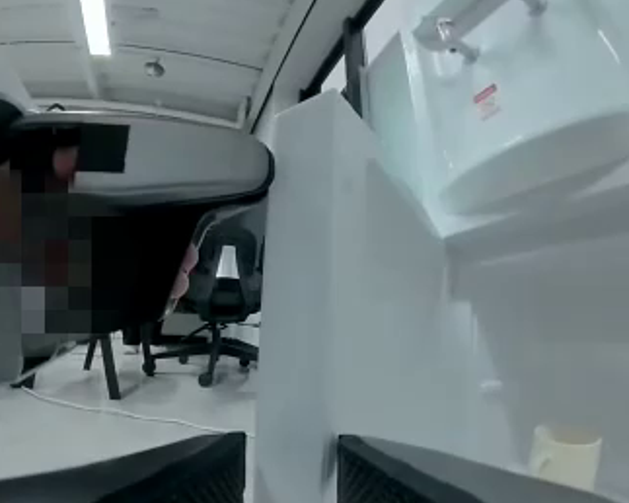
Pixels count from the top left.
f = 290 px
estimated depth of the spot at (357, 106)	1823 mm
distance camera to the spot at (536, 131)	208 mm
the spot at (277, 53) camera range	2572 mm
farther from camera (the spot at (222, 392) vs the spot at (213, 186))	The spot at (222, 392)
